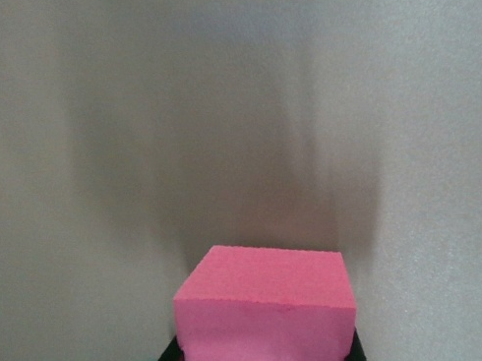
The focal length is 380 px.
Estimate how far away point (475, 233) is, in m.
0.17
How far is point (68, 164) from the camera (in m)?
0.19
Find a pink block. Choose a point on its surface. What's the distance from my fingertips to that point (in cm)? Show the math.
Where the fingertips would meet: pixel (269, 353), depth ≈ 16.4 cm
Pink block: pixel (265, 316), depth ≈ 12.5 cm
Ahead = object depth - fingertip depth = 12.5 - 16.4 = -3.9 cm
Right of the fingertips ≈ 0.1 cm
Down from the fingertips ≈ -2.7 cm
Straight-line distance = √(ahead² + right² + down²) = √((-3.9)² + 0.1² + (-2.7)²) = 4.7 cm
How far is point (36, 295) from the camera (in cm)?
20.5
